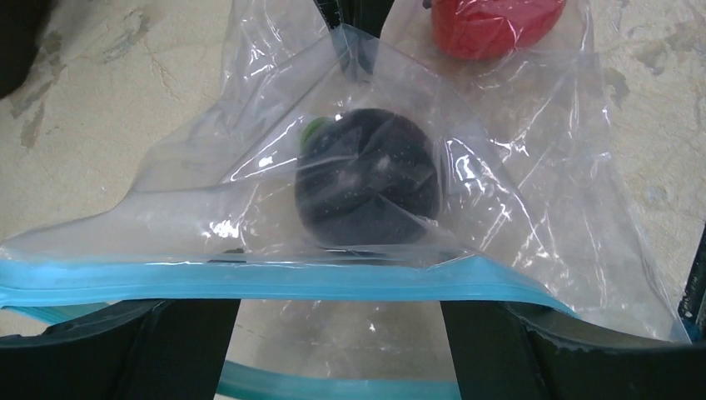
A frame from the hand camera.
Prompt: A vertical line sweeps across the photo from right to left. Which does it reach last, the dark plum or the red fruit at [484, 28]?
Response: the dark plum

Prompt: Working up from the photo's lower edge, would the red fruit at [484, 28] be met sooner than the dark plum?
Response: no

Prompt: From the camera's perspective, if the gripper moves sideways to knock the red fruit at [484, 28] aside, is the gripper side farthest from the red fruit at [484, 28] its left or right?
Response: left

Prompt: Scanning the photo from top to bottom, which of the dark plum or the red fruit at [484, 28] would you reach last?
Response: the dark plum

